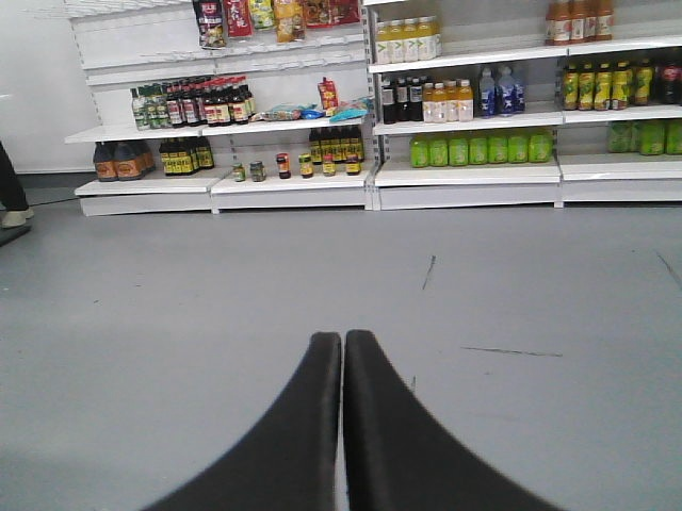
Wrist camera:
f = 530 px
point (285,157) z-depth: 285.7cm
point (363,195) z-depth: 271.8cm
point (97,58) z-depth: 318.7cm
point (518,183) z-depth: 249.7cm
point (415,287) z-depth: 197.5cm
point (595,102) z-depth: 239.7cm
